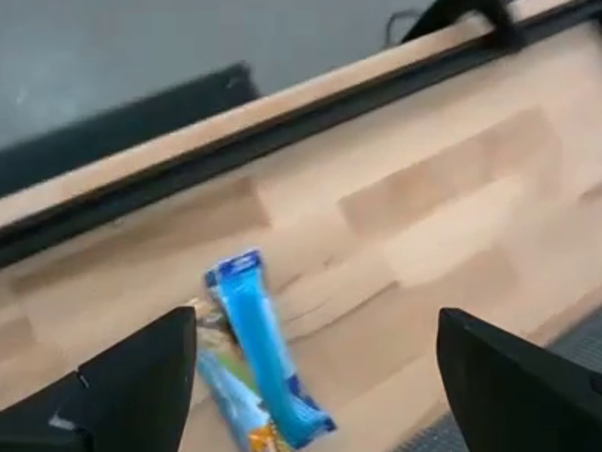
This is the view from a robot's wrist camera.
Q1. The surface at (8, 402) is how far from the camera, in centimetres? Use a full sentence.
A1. The surface at (8, 402) sits 28.3 cm from the camera.

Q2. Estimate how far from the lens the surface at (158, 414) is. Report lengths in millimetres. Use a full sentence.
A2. The surface at (158, 414) lies at roughly 79 mm from the camera.

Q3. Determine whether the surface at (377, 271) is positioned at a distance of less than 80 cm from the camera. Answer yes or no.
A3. yes

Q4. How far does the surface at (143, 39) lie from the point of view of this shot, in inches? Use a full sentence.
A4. From where the picture was taken, the surface at (143, 39) is about 49.9 in away.

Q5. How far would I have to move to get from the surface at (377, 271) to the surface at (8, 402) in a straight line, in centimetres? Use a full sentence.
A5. Going straight from the surface at (377, 271) to the surface at (8, 402) covers 26.0 cm.

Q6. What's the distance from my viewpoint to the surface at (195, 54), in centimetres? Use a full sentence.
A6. Seen from the camera, the surface at (195, 54) lies at a depth of 129.6 cm.

